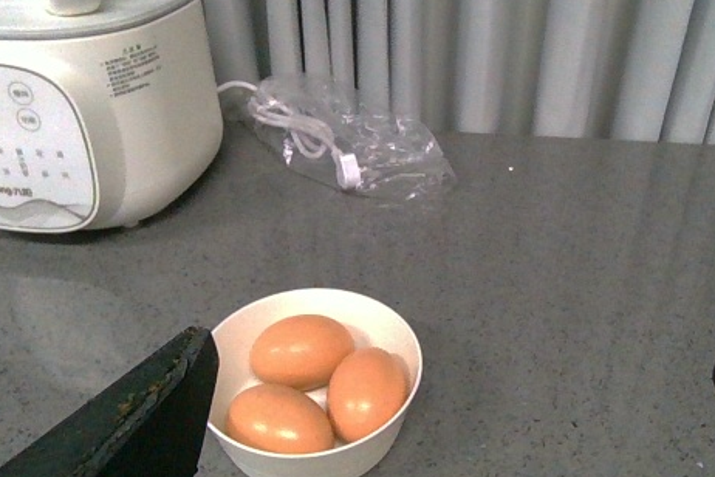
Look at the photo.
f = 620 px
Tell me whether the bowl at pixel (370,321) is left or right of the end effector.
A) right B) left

B) left

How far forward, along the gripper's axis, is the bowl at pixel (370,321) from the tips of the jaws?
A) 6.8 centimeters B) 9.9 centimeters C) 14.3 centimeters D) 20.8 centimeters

D) 20.8 centimeters

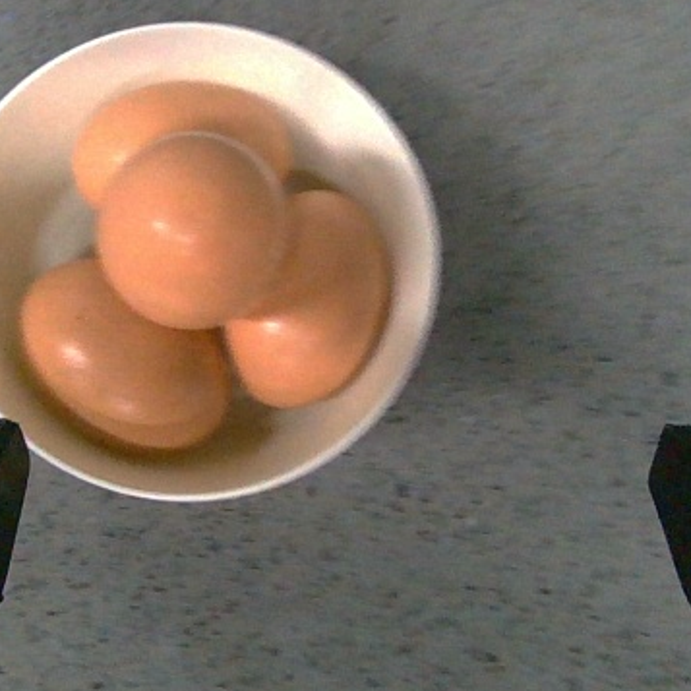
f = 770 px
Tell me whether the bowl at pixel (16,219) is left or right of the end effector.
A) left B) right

A) left

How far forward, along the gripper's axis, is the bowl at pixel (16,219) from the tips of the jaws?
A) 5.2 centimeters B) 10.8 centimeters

B) 10.8 centimeters

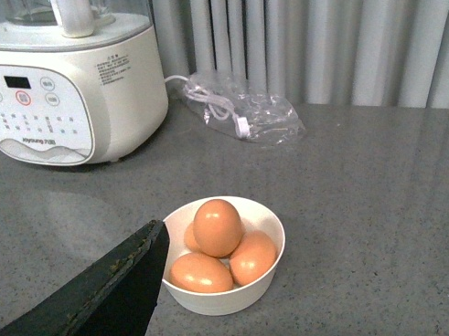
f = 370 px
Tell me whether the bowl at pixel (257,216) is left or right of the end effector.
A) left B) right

A) left

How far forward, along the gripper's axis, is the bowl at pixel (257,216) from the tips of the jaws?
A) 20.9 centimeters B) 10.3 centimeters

A) 20.9 centimeters

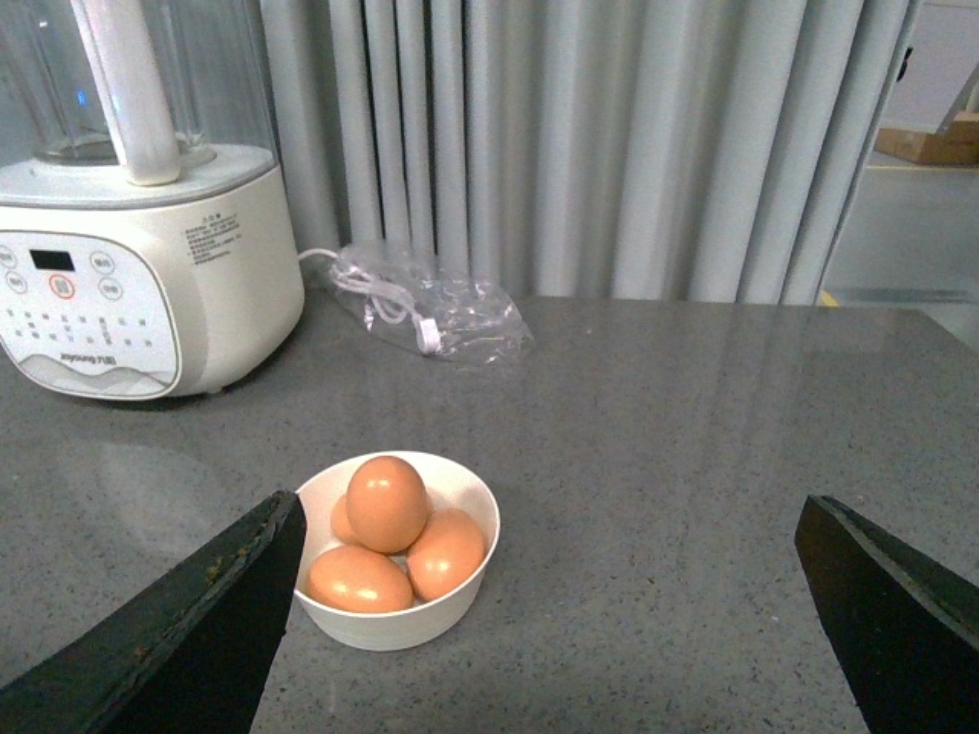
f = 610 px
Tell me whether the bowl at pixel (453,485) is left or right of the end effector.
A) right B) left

B) left

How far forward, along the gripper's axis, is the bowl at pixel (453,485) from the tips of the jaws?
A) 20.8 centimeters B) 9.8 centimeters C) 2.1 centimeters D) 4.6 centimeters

A) 20.8 centimeters

